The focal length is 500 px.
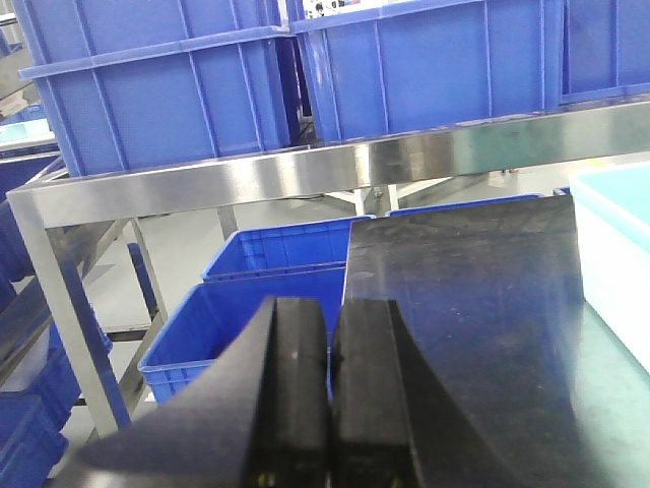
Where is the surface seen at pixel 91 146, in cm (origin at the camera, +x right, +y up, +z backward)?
(-31.1, 10.6, -70.7)

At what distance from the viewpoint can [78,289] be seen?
761 mm

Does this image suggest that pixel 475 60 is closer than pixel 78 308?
Yes

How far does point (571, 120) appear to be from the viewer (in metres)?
0.591

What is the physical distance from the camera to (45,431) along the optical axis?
112.2cm

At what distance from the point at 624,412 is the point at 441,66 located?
473mm

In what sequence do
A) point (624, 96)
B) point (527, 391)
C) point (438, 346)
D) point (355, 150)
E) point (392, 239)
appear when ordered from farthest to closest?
1. point (624, 96)
2. point (355, 150)
3. point (392, 239)
4. point (438, 346)
5. point (527, 391)

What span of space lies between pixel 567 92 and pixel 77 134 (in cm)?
70.4

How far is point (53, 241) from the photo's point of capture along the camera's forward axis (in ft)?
2.343

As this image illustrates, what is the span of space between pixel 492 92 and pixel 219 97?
356 mm

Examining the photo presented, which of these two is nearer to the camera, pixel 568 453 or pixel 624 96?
pixel 568 453

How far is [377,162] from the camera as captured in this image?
635 millimetres

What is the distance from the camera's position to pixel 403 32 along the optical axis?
0.640m

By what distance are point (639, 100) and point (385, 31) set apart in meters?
0.310

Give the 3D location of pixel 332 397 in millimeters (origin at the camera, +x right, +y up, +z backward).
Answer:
(3, -30, -88)

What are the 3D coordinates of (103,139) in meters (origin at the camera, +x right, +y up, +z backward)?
(-0.293, 0.115, -0.702)

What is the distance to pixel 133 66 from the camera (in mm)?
663

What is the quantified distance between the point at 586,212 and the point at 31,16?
0.677 meters

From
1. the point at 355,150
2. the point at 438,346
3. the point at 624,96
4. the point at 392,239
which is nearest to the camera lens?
the point at 438,346

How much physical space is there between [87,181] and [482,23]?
547 millimetres

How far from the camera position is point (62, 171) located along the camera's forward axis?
0.763 meters

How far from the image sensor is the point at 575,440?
28.5cm

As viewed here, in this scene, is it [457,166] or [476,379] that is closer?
[476,379]
